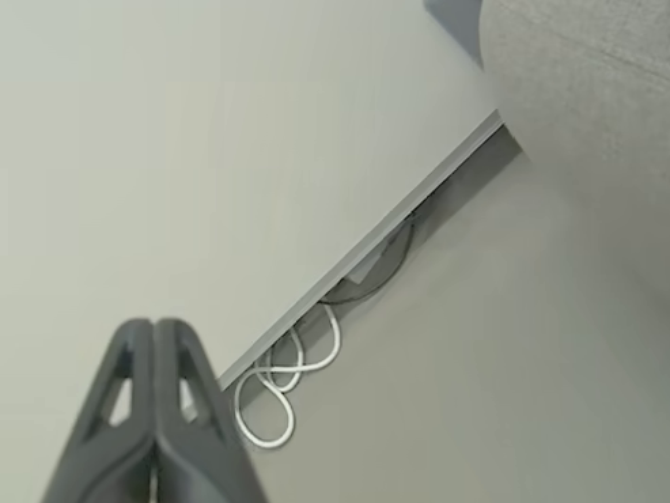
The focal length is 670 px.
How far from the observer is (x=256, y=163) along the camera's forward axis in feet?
2.441

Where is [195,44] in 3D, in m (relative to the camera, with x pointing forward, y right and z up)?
(0.666, -0.139, 0.207)

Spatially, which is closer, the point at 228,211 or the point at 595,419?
the point at 595,419

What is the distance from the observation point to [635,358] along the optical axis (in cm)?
62.2

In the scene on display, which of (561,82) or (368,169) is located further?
(368,169)

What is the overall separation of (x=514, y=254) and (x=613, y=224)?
0.374 metres

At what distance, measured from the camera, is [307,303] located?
85.1 centimetres

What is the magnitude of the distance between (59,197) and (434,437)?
46.5 centimetres

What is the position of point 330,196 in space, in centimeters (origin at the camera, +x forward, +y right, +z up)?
(79.3, -0.8, 6.3)

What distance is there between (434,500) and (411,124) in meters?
0.396

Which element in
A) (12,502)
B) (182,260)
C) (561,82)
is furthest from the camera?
(12,502)

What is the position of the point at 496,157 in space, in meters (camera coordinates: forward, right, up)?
(0.890, 0.187, 0.112)

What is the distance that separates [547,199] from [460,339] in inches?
6.99

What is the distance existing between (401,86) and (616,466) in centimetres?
41.8

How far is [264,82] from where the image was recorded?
2.318 feet

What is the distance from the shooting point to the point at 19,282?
71.5 centimetres

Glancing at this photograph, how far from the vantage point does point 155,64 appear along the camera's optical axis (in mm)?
661

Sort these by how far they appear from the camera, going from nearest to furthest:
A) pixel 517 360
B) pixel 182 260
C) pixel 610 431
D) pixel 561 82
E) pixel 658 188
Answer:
pixel 658 188, pixel 561 82, pixel 610 431, pixel 517 360, pixel 182 260

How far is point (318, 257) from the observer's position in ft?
2.706

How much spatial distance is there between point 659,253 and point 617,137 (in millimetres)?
68

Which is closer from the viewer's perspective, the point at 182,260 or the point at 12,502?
the point at 182,260

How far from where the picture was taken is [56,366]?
78.2 cm

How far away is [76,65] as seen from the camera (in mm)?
636
